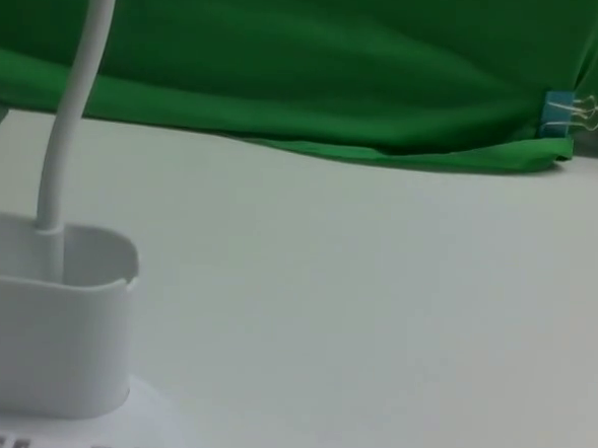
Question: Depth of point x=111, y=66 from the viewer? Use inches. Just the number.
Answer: 23.7

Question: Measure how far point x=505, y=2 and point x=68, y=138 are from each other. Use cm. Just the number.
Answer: 36.3

